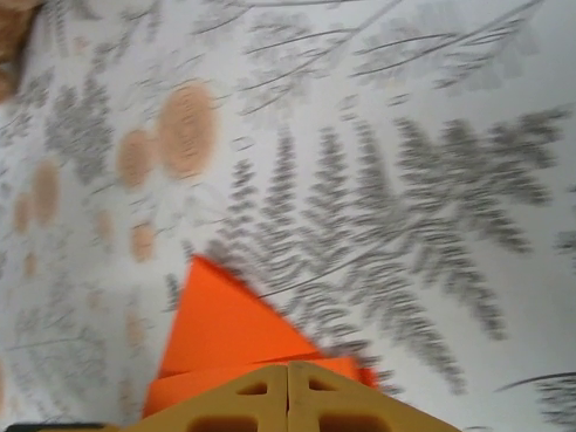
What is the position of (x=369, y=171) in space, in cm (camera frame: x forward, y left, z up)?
(13.4, -2.3, 1.3)

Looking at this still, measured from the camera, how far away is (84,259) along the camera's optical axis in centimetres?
25.1

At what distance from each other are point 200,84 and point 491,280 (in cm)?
13.1

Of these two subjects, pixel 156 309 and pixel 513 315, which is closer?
pixel 513 315

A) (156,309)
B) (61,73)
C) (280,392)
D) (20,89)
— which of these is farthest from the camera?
(20,89)

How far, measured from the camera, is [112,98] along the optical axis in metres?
0.233

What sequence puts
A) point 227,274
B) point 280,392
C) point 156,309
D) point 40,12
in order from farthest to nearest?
point 40,12
point 156,309
point 227,274
point 280,392

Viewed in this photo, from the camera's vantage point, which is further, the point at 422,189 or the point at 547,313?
the point at 422,189

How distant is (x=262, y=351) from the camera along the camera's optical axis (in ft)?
0.518

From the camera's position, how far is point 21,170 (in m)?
0.315

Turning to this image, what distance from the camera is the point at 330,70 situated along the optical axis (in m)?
0.143

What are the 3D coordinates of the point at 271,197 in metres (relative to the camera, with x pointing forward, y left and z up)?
(0.159, 0.006, 0.006)

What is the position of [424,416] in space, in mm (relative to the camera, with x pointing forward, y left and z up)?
(70, -21, -31)

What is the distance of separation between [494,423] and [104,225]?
0.645 feet

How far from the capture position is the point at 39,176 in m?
0.295

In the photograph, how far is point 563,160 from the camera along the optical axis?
0.332 ft

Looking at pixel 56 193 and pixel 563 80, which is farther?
pixel 56 193

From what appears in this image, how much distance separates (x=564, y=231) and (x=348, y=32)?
0.082 m

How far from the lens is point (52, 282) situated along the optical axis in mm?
280

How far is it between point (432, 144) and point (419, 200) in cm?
1.5

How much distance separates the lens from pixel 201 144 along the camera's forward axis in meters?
0.184

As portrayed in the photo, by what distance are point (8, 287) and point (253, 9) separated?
281 millimetres

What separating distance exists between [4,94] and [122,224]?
16.5 cm
